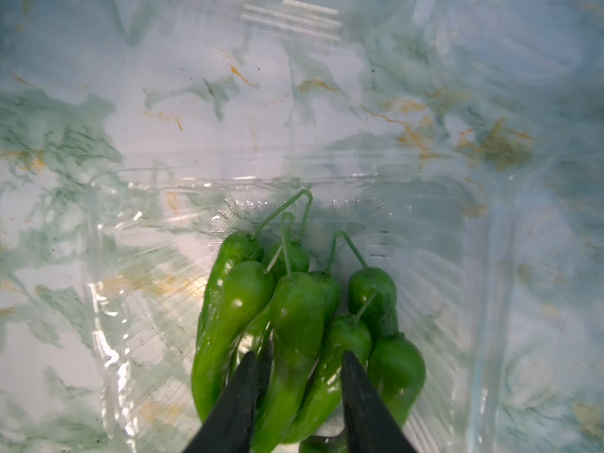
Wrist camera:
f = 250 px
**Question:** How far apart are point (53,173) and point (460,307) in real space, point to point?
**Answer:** Roughly 24.2 centimetres.

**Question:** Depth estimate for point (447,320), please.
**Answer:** Roughly 14.3 centimetres.

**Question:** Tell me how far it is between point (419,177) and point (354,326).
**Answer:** Roughly 7.7 centimetres.

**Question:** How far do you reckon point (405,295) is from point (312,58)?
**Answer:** Roughly 12.6 centimetres.

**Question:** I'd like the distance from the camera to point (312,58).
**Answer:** Roughly 12.7 centimetres.

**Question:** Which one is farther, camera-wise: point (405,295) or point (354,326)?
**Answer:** Point (405,295).

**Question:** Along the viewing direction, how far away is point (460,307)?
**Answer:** Roughly 14.2 centimetres.

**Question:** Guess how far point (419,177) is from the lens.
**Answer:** Roughly 13.3 centimetres.

